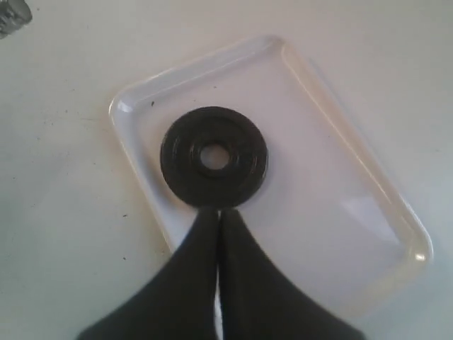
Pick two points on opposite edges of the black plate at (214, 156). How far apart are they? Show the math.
Real size: about 8.7 cm
Edges: (161, 157), (267, 157)
Size in the image = 267 - 161 = 106 px
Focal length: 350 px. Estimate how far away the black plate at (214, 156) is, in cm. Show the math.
Depth = focal length * real size / size in the image = 350 * 8.7 / 106 = 28.7 cm
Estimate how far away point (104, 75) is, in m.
0.335
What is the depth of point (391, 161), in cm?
30.6
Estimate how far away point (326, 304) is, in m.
0.259
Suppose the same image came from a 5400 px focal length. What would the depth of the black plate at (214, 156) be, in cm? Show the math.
Depth = focal length * real size / size in the image = 5400 * 8.7 / 106 = 443.2 cm
